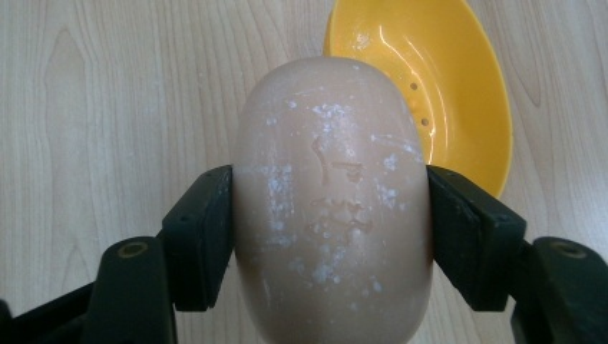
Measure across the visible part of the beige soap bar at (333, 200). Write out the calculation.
Real size ≈ 4.8 cm
Edges: (234, 205), (427, 197)
Apparent size = sqrt((427 - 234)^2 + (205 - 197)^2) = 193 px
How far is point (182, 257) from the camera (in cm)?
6.5
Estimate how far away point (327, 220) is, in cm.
6.8
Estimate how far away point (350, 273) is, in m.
0.066
